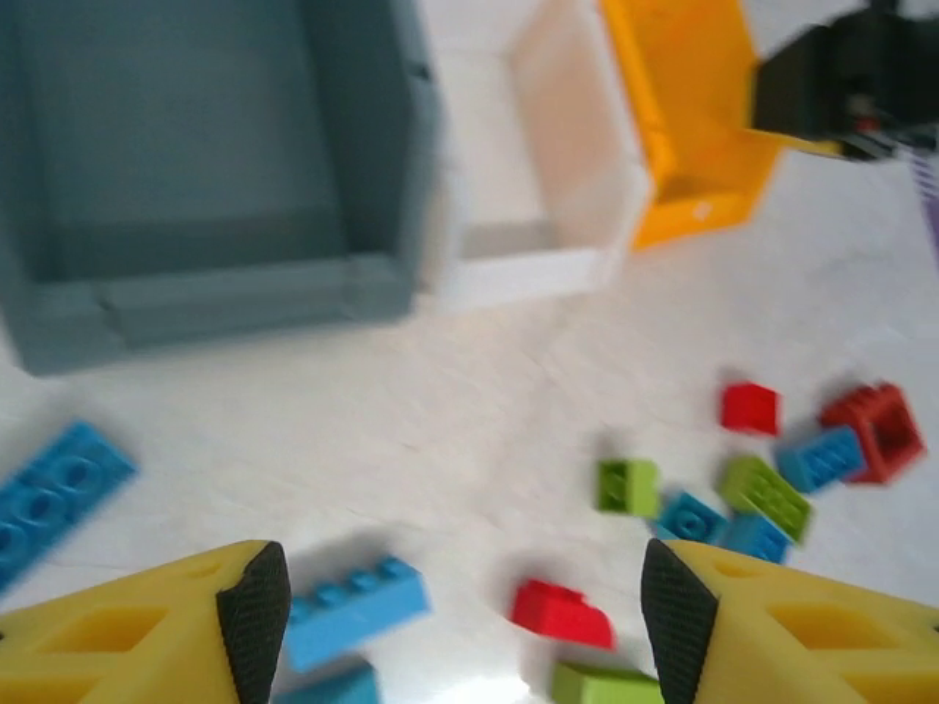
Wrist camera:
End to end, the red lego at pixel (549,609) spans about 50mm.
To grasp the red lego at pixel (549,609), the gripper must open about 23mm.
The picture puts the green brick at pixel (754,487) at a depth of 376mm.
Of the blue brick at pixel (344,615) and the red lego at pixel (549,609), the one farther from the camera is the red lego.
